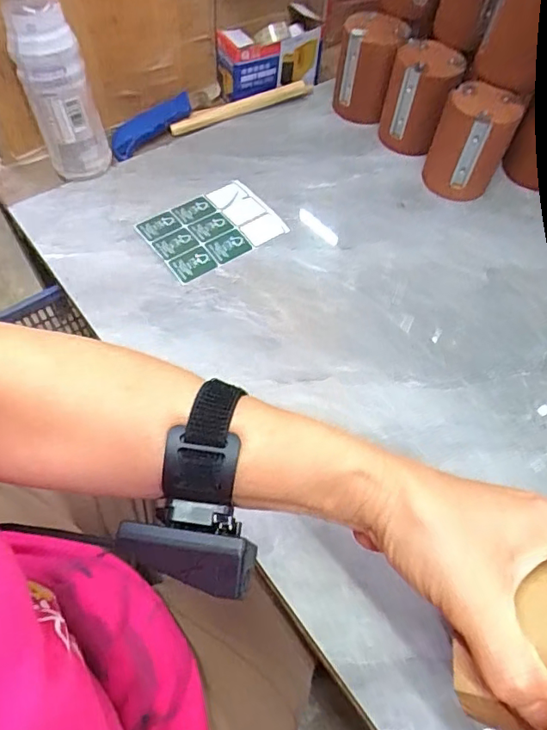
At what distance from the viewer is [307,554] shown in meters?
0.39

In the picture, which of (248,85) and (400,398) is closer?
(400,398)

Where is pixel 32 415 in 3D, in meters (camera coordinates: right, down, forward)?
(-0.113, 0.024, 0.242)

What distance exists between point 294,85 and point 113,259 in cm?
36.7

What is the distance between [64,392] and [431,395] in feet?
1.09

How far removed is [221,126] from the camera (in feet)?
2.21

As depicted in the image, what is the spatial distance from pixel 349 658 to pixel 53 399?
26.6 cm

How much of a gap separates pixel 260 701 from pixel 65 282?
416mm

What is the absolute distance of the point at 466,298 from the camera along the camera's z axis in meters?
0.53

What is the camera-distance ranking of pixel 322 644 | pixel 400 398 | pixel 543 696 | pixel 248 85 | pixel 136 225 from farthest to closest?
1. pixel 248 85
2. pixel 136 225
3. pixel 400 398
4. pixel 322 644
5. pixel 543 696

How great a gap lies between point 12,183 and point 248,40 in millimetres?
351

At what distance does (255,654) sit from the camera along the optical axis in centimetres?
43.2

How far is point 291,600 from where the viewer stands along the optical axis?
376 mm

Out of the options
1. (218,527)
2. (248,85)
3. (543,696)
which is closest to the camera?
(543,696)

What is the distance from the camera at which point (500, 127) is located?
52.7 cm

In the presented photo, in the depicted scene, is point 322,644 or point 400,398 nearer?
point 322,644

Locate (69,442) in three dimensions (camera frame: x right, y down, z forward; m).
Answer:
(-0.097, 0.037, 0.246)

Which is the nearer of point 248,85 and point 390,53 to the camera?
point 390,53

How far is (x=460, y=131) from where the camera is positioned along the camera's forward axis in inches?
21.61

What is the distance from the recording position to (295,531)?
399mm

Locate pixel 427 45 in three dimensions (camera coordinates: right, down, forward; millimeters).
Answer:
(179, -372, 601)

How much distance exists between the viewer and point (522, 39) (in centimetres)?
55.0

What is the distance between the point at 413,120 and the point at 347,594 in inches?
20.90
